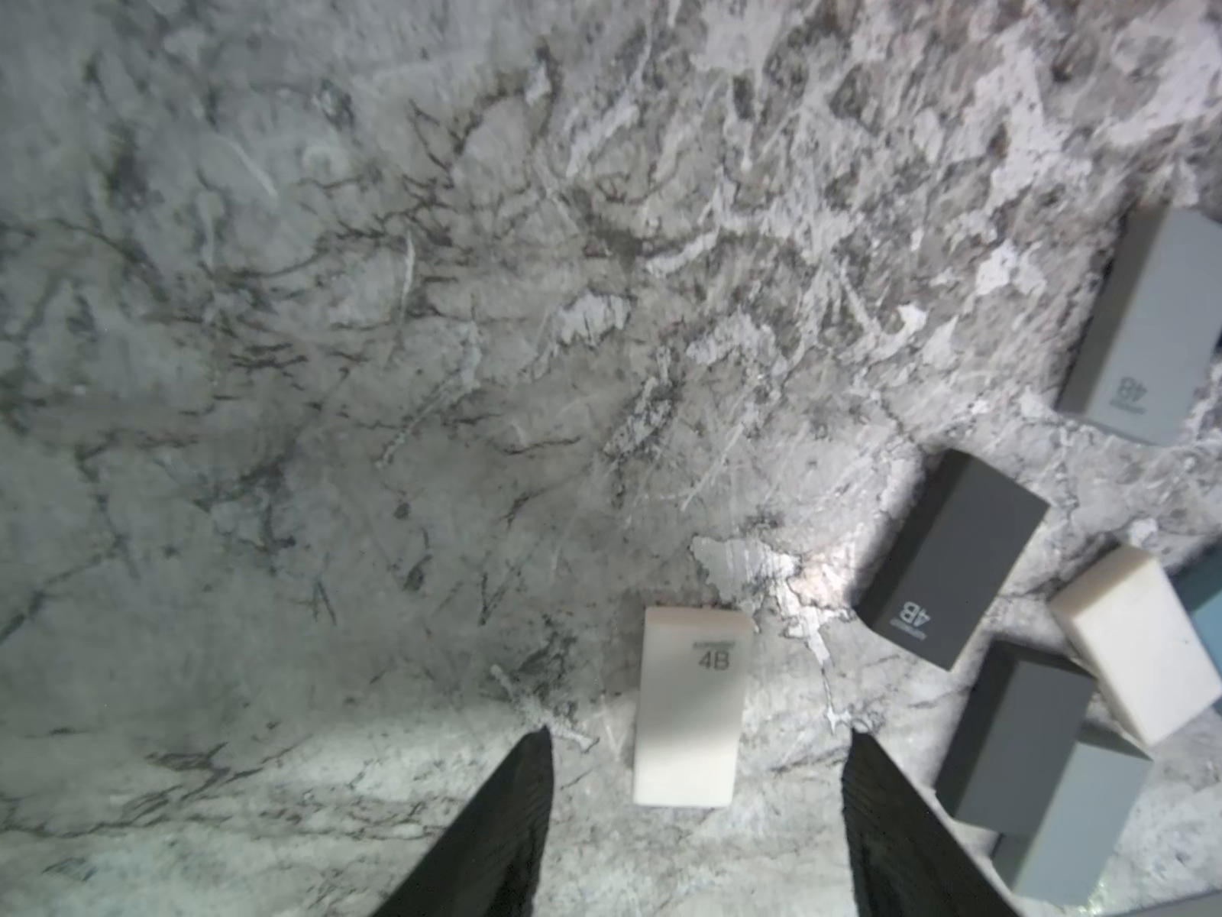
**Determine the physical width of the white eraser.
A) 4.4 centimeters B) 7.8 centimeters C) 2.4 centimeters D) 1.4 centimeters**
C

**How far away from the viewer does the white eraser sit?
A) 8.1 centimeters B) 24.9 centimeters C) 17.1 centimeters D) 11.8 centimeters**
D

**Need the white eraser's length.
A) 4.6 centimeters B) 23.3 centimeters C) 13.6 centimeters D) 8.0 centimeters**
A

